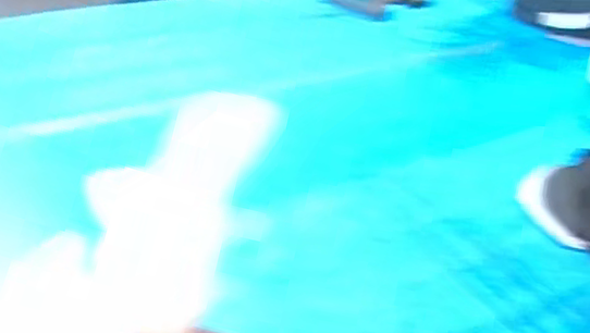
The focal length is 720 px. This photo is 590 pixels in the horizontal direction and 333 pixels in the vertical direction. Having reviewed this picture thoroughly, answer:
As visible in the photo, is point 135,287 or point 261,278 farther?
point 261,278

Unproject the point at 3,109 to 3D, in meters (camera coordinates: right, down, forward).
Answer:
(-0.502, -0.099, 1.268)

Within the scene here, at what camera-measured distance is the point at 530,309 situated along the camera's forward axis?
740mm

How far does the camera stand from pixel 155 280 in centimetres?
64.9

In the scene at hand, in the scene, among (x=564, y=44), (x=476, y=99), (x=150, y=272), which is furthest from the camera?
(x=564, y=44)

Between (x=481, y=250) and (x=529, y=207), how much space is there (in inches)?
4.82

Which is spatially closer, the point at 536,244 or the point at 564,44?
the point at 536,244

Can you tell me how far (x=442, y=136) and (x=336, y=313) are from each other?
1.501 ft

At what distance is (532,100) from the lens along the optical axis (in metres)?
1.166

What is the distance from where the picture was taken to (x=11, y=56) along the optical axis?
1343 millimetres

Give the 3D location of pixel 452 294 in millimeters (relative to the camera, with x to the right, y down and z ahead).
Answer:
(165, 134, 754)

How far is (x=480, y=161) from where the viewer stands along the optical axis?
1022mm

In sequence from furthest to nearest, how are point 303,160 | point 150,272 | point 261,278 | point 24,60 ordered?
1. point 24,60
2. point 303,160
3. point 261,278
4. point 150,272

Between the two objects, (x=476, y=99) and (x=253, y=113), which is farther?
(x=476, y=99)

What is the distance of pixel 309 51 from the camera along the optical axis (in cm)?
133.1

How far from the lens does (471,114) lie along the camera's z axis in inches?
44.86

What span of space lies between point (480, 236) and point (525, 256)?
5.7 cm

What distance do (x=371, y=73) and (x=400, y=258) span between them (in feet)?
1.754

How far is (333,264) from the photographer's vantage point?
77.7cm

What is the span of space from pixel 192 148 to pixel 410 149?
0.466m

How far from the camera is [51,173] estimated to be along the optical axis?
2.864 ft

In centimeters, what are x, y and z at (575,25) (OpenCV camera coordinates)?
(56.4, -28.4, 143.9)

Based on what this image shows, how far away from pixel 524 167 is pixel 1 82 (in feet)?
2.967
